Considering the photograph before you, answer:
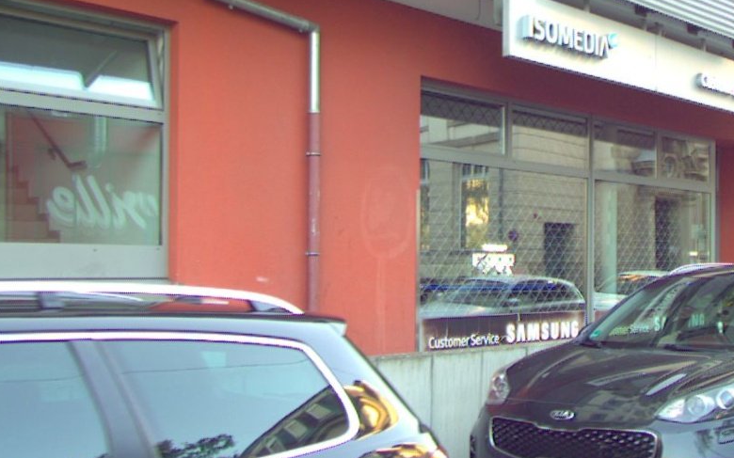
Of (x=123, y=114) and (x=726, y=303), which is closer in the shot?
(x=726, y=303)

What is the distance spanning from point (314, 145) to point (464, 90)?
2420 mm

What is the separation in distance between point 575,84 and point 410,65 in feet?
9.12

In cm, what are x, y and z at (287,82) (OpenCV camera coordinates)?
(-71, -125, 832)

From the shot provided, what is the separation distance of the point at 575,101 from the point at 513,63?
49.0 inches

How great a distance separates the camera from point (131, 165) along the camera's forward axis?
808cm

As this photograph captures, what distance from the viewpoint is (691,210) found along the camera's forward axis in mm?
14026

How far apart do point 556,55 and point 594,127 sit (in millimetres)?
2988

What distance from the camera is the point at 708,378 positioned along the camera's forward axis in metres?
4.46

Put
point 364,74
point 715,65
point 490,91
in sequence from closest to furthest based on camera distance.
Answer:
point 364,74, point 490,91, point 715,65

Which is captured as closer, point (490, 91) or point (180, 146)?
point (180, 146)

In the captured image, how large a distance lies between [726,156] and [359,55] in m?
8.28

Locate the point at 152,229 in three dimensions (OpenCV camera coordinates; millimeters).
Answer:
(-1781, 6, 7766)

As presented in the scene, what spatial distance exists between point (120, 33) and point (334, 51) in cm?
201

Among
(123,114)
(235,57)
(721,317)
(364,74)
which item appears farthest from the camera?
(364,74)

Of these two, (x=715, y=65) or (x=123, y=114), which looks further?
(x=715, y=65)

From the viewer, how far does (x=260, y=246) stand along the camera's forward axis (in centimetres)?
809

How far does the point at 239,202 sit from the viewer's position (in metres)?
7.97

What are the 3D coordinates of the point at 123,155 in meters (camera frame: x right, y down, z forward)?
(-2.12, -0.61, 8.17)

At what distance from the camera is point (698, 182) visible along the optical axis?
13400 millimetres

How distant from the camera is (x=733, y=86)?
1123 cm

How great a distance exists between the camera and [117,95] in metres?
7.39

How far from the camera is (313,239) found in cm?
831
